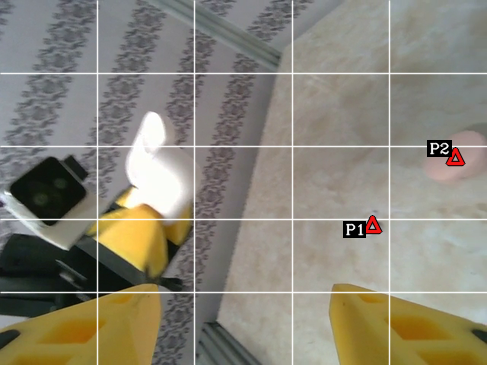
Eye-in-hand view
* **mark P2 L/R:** right
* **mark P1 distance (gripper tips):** 13 inches
